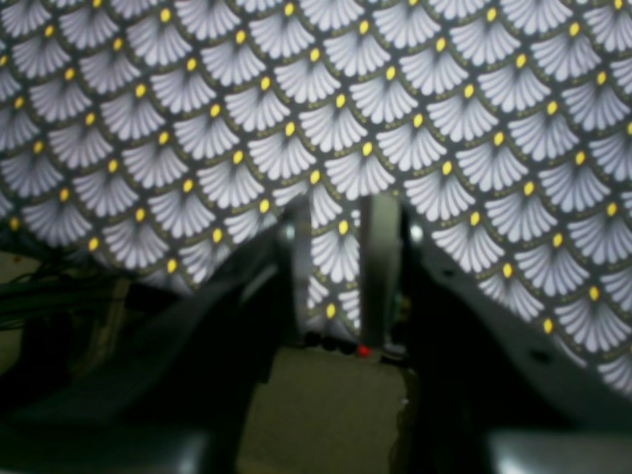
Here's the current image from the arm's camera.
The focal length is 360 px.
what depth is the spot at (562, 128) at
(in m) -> 0.161 m, roughly.
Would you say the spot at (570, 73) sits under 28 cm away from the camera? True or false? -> true
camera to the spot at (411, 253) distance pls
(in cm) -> It's 9.2 cm away.
